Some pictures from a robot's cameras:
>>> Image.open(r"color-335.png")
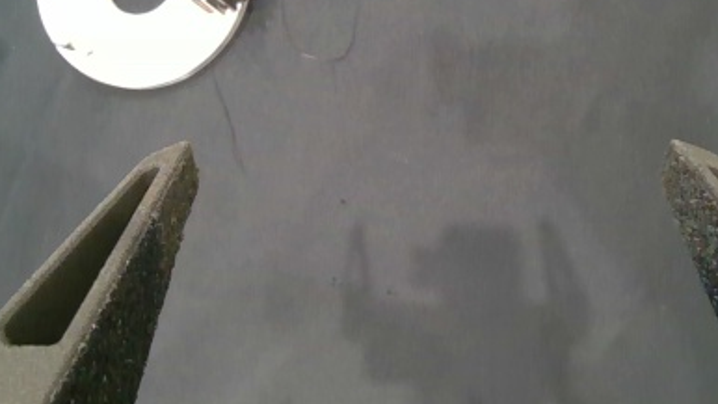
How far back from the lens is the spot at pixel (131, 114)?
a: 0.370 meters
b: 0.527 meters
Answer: a
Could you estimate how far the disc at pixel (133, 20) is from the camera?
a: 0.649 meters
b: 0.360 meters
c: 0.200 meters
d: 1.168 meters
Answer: b
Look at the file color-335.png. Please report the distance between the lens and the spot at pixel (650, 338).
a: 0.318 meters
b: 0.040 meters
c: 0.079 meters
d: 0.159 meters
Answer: a
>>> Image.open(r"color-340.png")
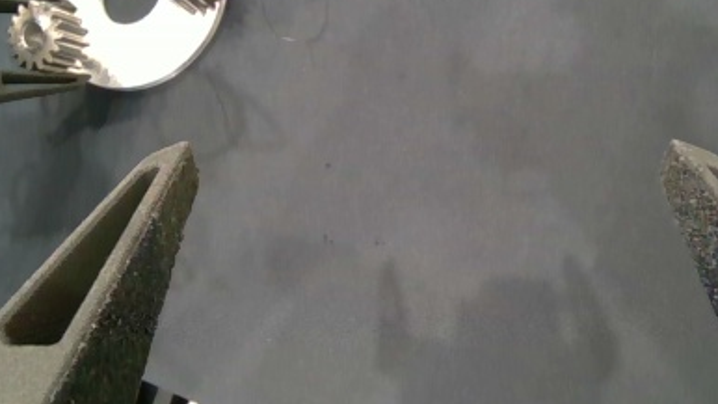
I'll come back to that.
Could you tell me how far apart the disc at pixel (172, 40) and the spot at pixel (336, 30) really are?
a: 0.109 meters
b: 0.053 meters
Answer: a
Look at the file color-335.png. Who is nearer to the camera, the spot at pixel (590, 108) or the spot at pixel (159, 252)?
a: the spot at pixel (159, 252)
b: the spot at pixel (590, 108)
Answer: a
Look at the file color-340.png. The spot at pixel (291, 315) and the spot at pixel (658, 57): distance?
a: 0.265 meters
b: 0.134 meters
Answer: a
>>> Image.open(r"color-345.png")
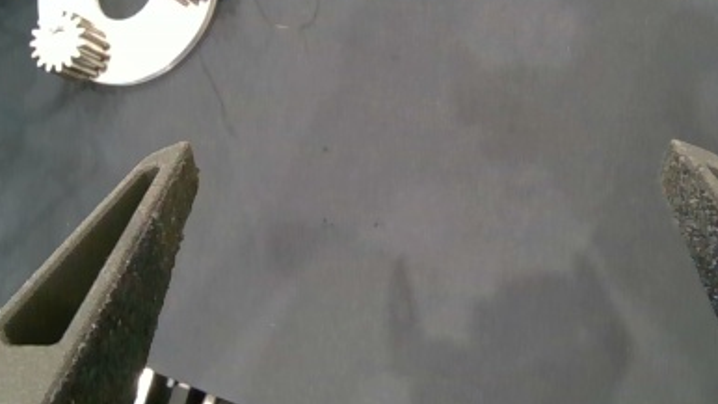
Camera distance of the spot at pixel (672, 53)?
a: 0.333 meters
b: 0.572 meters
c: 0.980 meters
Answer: a
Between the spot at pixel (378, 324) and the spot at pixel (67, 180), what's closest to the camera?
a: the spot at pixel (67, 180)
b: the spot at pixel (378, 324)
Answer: b
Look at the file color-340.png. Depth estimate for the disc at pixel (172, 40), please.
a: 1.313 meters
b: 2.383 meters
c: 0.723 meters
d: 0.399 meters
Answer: d
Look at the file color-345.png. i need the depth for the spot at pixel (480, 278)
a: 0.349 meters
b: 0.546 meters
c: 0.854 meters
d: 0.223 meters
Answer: a
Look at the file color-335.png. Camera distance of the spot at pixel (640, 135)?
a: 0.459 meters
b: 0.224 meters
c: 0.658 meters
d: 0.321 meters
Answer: d
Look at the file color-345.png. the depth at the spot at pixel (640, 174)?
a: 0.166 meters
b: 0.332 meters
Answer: b
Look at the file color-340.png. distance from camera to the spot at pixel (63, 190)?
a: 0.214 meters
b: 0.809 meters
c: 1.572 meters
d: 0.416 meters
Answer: d
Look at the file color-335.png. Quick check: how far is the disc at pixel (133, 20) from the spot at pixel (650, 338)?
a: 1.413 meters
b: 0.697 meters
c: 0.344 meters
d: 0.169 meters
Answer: c
